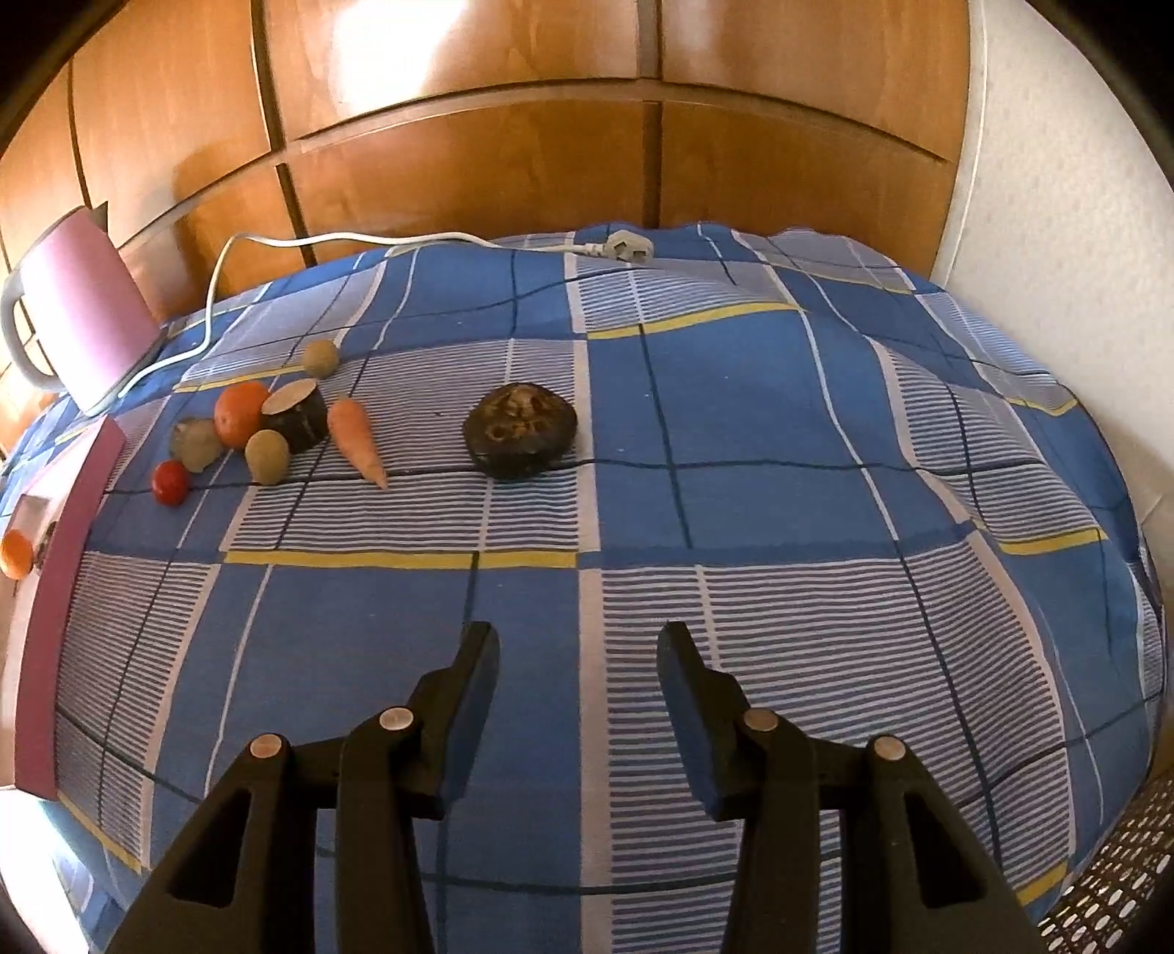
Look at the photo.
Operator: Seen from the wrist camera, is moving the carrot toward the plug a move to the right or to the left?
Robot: Right.
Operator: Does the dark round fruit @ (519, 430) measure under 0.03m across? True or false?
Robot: False.
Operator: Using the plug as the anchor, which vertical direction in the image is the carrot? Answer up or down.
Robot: Down.
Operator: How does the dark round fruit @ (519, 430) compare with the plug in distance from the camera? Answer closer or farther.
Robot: Closer.
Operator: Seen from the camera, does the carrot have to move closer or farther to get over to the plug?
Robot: Farther.
